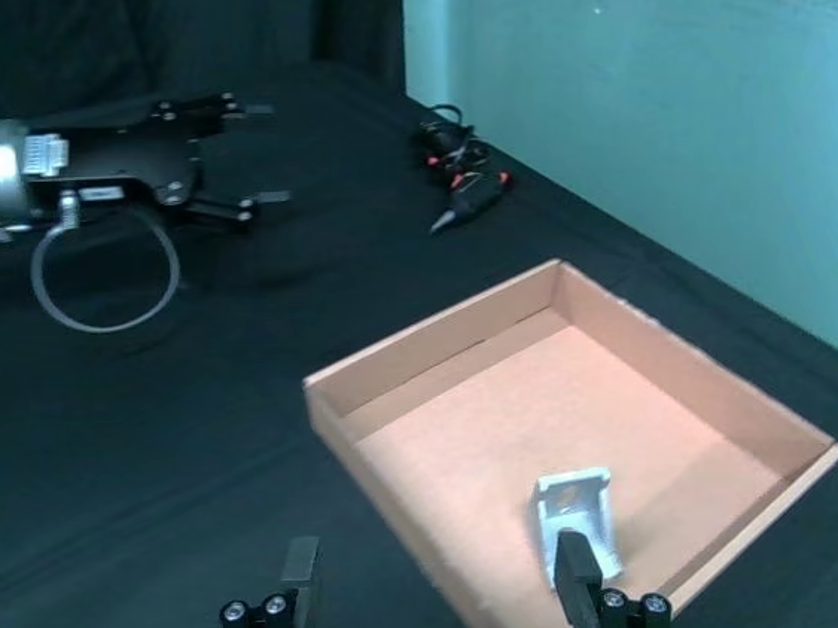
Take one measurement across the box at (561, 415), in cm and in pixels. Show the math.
True span ≈ 20.5 cm
Opposite edges: (471, 299), (698, 593)
Apparent span = √((698 − 471)² + (593 − 299)²) = 371 px
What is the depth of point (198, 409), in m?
0.362
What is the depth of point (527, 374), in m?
0.382
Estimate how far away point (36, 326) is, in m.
0.416
